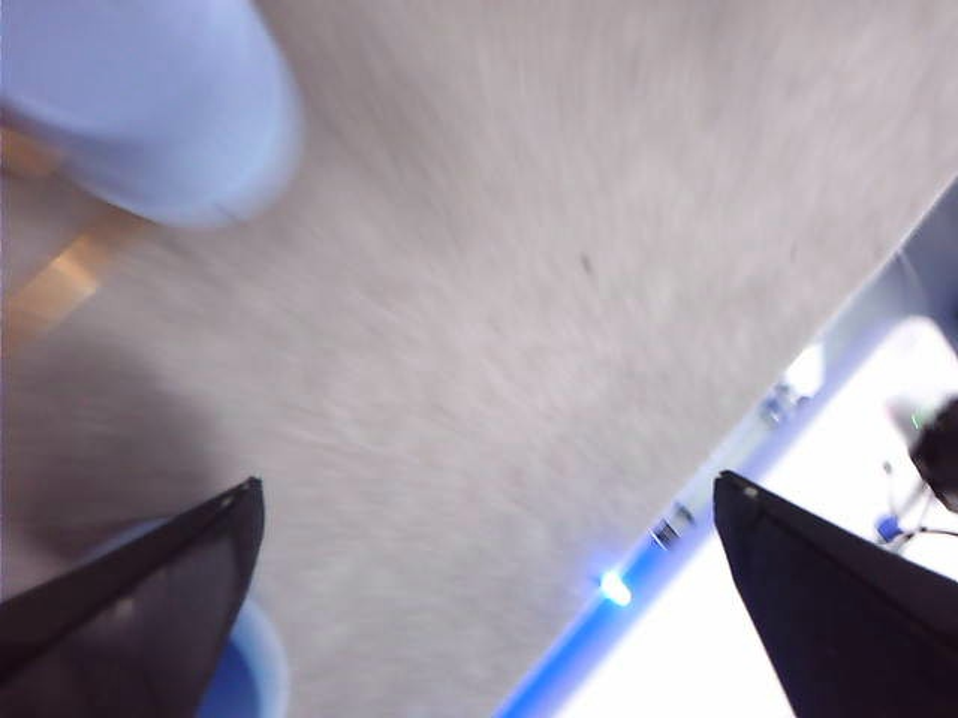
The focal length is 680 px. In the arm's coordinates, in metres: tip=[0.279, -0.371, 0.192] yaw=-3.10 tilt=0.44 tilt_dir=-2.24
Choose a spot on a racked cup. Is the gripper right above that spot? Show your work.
Racked cup: at (150, 103)
Going straight down, the gripper lands at: (370, 405)
Offset right in the image ≈ -0.064 m
Offset up in the image ≈ 0.081 m
Image right, in the arm's axes = (cos(yaw), sin(yaw)) = (cos(-3.10), sin(-3.10)) = (-0.999, -0.042)
Image up, in the arm's axes = (-sin(yaw), cos(yaw)) = (0.042, -0.999)
Move = offset right * image right + offset up * image up = -0.064 * (-0.999, -0.042) + 0.081 * (0.042, -0.999) = (0.067, -0.078) m
Target = tip + move = (0.279, -0.371) + (0.067, -0.078) = (0.346, -0.449) m
Length of the move = sqrt(0.067^2 + (-0.078)^2) = 0.103 m
Lined up (within 0.02 m)? 0.103 >= 0.02, so no
